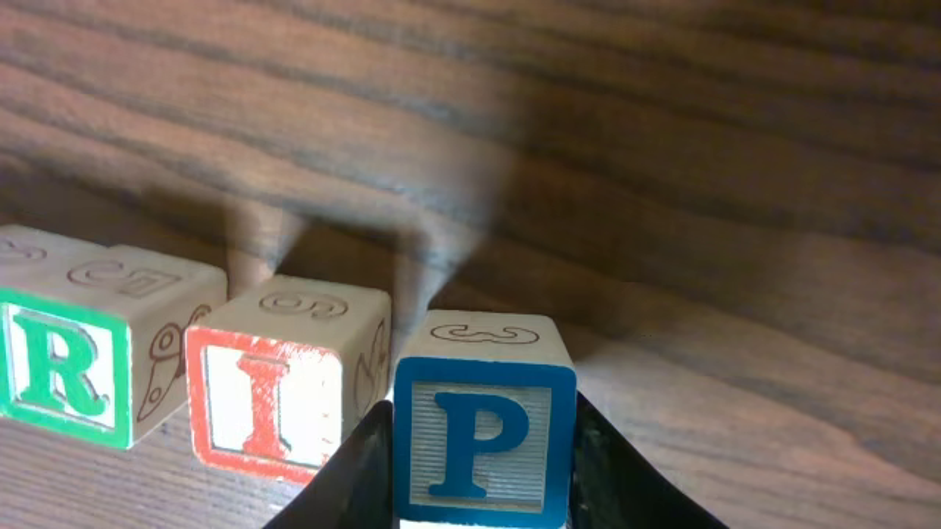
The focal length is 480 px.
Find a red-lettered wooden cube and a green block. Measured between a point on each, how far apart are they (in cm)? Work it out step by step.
Red-lettered wooden cube: pixel (288, 347), depth ≈ 8.2 cm
Green block: pixel (63, 340), depth ≈ 8.9 cm
Gap across the image ≈ 4.5 cm
Depth gap = 8.9 − 8.2 = 0.7 cm
Straight-line distance = √(gap across the image² + depth gap²) = √(4.5² + 0.7²) = 4.6 cm
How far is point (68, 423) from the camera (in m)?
0.094
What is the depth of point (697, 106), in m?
0.090
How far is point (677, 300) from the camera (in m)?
0.101
